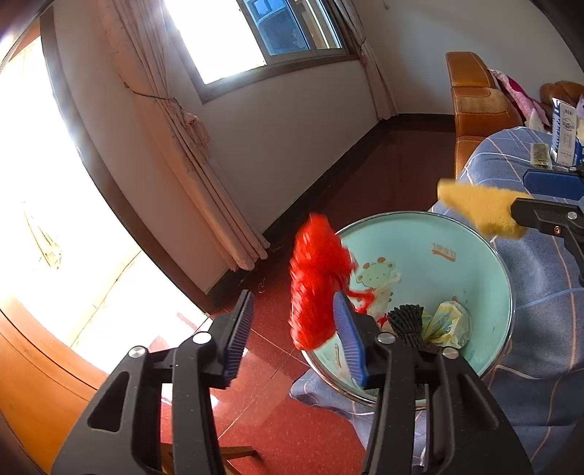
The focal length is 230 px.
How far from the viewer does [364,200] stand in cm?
130.5

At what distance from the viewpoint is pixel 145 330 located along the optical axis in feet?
3.73

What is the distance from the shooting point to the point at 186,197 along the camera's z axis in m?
0.81

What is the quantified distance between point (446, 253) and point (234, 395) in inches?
32.53

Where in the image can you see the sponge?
(478, 208)

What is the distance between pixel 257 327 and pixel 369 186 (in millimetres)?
1098

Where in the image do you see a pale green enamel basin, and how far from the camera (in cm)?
(456, 263), 22.4 cm

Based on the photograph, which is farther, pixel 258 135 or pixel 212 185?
pixel 258 135

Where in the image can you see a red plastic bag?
[315,277]

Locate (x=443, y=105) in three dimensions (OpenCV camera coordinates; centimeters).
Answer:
(160.4, -142.9, 167.4)

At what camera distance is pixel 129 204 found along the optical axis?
661 millimetres

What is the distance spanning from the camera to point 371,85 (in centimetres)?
179.3

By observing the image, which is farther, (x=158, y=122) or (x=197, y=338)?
(x=158, y=122)

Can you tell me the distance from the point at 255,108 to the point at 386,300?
107.0 centimetres

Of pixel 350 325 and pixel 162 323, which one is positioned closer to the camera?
pixel 350 325

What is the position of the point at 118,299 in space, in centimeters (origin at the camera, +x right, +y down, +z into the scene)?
(-161.5, 54.4, 157.2)

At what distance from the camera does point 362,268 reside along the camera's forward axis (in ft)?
0.96

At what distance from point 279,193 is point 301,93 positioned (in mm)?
673

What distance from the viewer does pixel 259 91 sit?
986 millimetres

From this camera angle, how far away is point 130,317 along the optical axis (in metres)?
1.31
